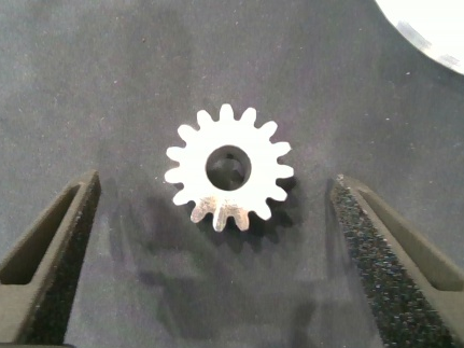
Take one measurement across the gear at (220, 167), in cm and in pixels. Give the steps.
True size ≈ 3.8 cm
Edges: (180, 164), (291, 174)
Apparent size = √((291 - 180)² + (174 - 164)²) = 111 px
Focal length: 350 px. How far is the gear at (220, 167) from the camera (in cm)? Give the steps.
Distance = focal length · true size / apparent size = 350 · 3.8 / 111 = 12.0 cm
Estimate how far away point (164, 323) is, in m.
0.146
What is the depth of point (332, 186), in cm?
14.2
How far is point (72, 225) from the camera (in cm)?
9.5
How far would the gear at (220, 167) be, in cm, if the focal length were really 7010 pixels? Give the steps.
Distance = focal length · true size / apparent size = 7010 · 3.8 / 111 = 240.0 cm
